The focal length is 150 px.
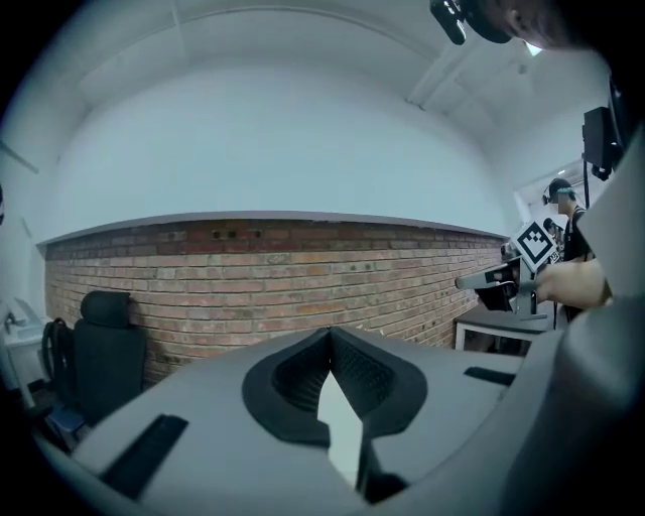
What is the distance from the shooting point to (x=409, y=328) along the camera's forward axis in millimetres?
793

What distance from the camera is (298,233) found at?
0.705 m

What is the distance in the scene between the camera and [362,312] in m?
0.729

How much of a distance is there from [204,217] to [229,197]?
14.7cm

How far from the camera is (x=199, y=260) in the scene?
0.568 metres

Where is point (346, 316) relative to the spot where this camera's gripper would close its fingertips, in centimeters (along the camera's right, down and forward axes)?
(9.7, 24.8, 59.4)

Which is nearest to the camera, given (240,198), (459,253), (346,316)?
(240,198)

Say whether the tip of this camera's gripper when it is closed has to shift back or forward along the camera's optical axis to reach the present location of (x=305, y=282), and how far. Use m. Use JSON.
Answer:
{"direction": "forward", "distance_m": 0.570}

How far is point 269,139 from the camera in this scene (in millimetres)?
572

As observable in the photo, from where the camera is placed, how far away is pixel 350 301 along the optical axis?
2.366ft

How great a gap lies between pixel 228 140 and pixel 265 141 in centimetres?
17.4

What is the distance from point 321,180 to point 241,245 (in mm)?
452

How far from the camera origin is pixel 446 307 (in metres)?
0.906

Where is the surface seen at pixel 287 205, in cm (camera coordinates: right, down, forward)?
(-14.1, -19.2, 55.9)

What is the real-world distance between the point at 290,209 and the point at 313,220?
0.615ft

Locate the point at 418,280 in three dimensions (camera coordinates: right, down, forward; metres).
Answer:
(0.589, 0.161, 0.859)

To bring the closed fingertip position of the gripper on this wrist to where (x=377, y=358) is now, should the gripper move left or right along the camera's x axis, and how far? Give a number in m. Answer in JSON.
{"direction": "right", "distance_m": 0.018}

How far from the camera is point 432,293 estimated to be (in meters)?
0.880

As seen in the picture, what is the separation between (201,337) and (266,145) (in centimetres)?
89.8

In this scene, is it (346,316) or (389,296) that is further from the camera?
(389,296)

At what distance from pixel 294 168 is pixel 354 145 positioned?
1.200 feet

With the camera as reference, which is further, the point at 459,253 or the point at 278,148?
the point at 459,253

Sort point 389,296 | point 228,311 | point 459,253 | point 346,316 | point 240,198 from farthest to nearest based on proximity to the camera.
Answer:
point 459,253 → point 389,296 → point 346,316 → point 228,311 → point 240,198

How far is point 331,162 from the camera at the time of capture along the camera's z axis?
63.6cm

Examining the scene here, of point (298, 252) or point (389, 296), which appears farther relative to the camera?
point (389, 296)

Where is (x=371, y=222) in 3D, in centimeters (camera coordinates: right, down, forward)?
(24.1, -16.9, 75.5)

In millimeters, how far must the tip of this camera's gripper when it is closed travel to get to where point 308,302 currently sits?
589
